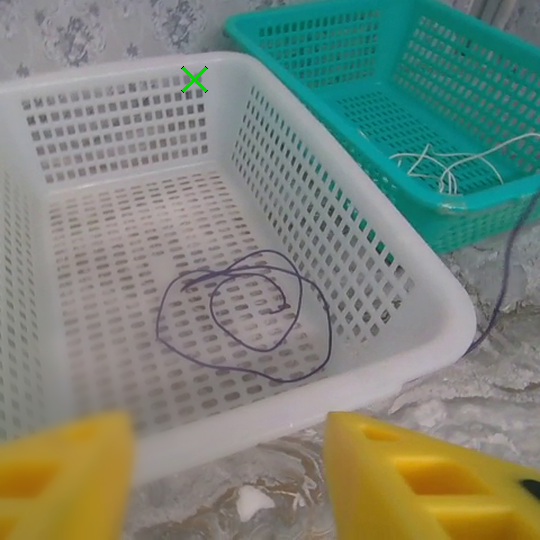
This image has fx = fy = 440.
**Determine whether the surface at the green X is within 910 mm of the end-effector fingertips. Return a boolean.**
True

